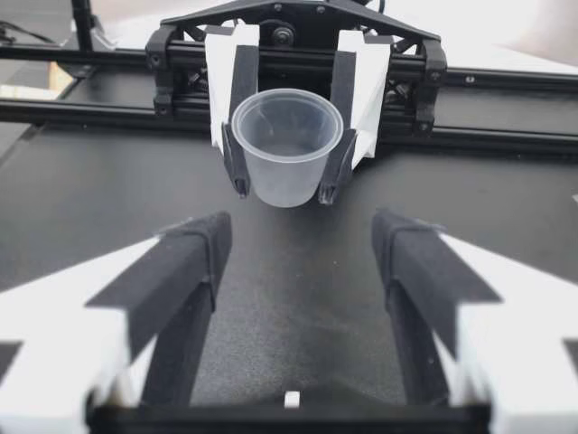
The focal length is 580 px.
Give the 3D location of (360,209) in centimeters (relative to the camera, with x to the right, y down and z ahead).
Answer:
(7.2, -1.6, 55.6)

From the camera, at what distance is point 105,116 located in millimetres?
665

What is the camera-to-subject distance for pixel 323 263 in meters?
0.49

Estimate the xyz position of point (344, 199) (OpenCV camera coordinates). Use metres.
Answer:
(0.057, -0.026, 0.568)

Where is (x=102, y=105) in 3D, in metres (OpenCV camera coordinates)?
(-0.212, -0.138, 0.663)

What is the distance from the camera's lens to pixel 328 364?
15.83 inches

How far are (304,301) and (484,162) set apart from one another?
1.022 feet

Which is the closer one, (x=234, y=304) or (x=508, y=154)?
(x=234, y=304)

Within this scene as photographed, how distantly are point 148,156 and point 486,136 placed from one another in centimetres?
37.7

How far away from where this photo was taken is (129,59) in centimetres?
78.0

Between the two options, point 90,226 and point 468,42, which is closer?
point 90,226

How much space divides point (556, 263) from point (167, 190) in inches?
14.39

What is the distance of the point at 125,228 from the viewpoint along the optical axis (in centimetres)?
51.5

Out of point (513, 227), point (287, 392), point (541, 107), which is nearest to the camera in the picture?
point (287, 392)

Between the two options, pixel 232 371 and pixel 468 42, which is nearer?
pixel 232 371

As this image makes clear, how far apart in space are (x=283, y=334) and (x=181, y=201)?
19.5cm

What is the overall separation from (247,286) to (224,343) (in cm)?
6.0

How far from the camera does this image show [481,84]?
30.90 inches

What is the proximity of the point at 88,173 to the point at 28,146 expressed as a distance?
0.313 ft

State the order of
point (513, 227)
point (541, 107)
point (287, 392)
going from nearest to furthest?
point (287, 392) → point (513, 227) → point (541, 107)

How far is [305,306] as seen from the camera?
445 mm

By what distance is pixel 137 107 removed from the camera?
66.1cm

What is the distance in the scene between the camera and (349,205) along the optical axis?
22.05 inches
